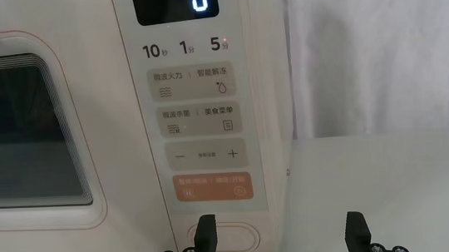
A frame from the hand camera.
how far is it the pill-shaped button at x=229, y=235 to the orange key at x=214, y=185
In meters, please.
0.045
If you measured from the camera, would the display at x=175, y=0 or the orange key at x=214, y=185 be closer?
display
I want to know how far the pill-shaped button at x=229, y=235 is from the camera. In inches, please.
9.9
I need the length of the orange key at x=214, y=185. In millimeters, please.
58
